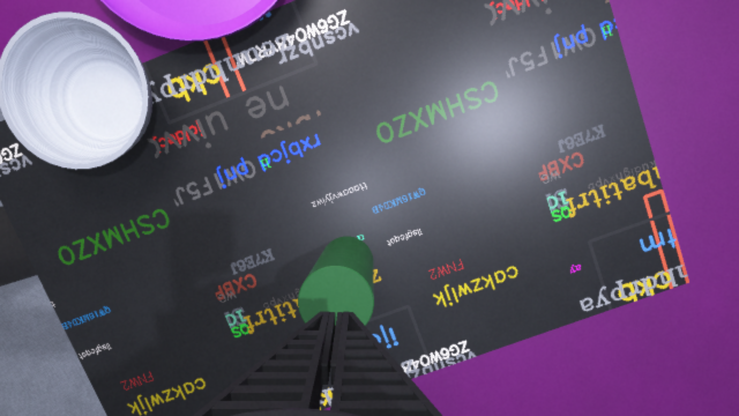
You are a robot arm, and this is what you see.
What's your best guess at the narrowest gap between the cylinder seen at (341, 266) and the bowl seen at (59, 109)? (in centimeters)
12.7
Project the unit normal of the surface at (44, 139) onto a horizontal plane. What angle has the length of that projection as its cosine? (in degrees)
27
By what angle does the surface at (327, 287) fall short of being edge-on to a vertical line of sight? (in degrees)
90
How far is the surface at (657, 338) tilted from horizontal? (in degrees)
0
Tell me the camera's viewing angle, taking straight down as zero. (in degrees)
6
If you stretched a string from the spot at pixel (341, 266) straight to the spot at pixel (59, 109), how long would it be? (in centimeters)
21.4
